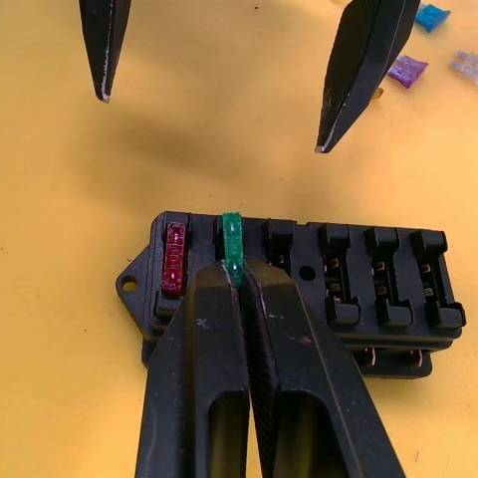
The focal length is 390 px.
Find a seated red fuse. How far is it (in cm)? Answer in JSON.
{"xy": [174, 259], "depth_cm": 11.2}
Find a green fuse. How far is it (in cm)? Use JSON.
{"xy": [231, 236], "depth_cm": 11.2}
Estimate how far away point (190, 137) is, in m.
0.159
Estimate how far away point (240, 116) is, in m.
0.168
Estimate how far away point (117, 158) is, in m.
0.151
